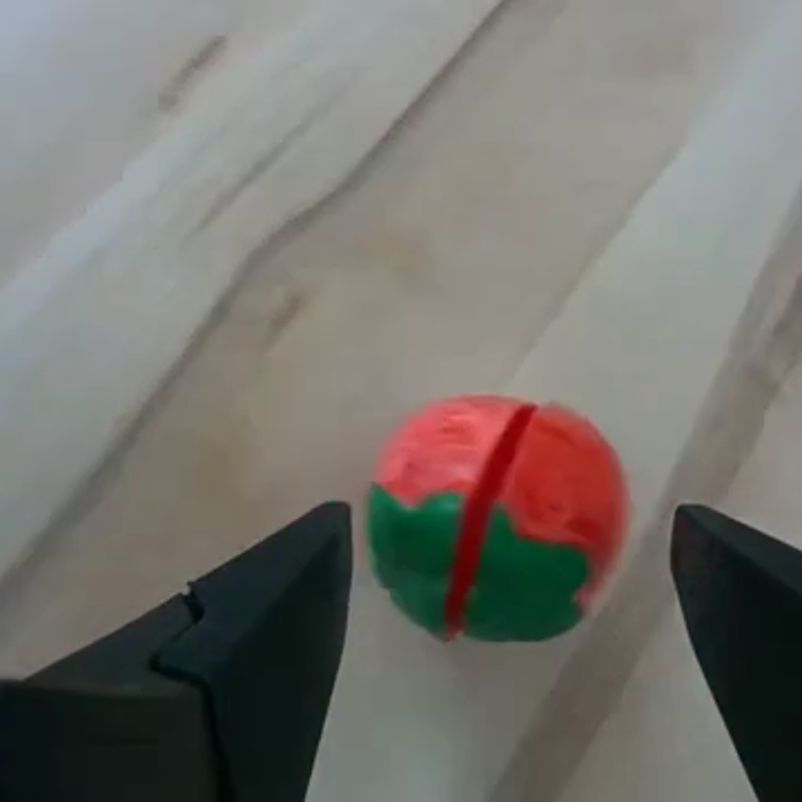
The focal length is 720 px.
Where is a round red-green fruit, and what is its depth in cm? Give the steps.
Pixel: (500, 486)
Edge pixels: (371, 508), (624, 528)
Apparent size = sqrt((624 - 371)^2 + (528 - 508)^2) = 254 px
Physical size: about 4.2 cm
Distance = focal length * physical size / apparent size = 720 * 4.2 / 254 = 11.9 cm
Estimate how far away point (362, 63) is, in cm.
16.2
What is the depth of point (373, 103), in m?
0.16
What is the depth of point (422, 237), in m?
0.16
